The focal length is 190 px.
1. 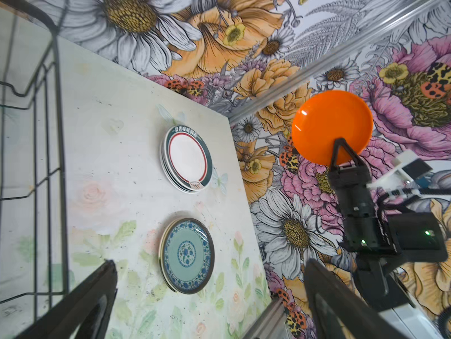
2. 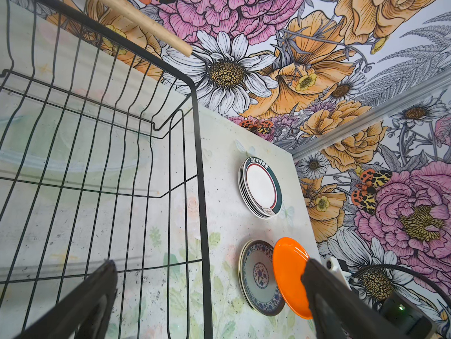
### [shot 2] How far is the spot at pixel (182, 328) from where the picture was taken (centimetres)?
33.8 centimetres

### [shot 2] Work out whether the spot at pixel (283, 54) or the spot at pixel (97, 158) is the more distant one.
the spot at pixel (283, 54)

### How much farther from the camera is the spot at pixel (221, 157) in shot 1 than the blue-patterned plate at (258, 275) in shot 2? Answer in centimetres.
23.9 centimetres

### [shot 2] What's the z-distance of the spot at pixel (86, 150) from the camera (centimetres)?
32.7 centimetres

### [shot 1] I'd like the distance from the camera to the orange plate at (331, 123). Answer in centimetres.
45.1 centimetres

